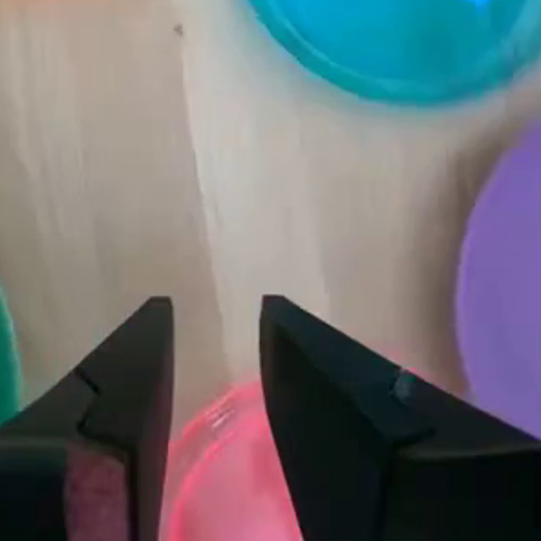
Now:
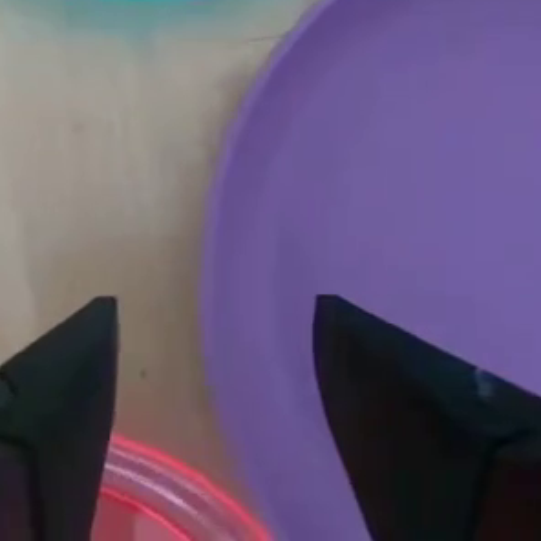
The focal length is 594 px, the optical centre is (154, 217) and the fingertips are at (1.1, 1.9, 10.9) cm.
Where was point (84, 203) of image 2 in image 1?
[359, 229]
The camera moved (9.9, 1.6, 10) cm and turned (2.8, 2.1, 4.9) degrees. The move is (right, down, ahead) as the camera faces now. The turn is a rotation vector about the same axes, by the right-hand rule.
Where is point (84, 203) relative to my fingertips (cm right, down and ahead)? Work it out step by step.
In image 1: (359, 229)
Lens distortion: small
Without the rotation = (359, 229) rotated by (-2.8, -2.1, -4.9) degrees = (337, 241)
Disparity in x = 337 - 84 = 253 px
Pixels from centre = 337 - 154 = 183 px
Depth = (focal length * move right - pixels from centre * move ahead) / disparity = (594 * 9.9 - 183 * 10) / 253 = (5880.6 - 1830) / 253 = 4050.6 / 253 = 16.0 cm
Right of the camera = (x - centre x) * depth / focal length = (84 - 154) * 16.0 / 594 = -1.9 cm
Down from the camera = (y - centre y) * depth / focal length = (203 - 217) * 16.0 / 594 = -0.4 cm
Offset = (right, down, depth) - fingertips = (-1.9, -0.4, 16.0) - (1.1, 1.9, 10.9) = (-3.0, -2.3, 5.1) cm
Between the fingers? no
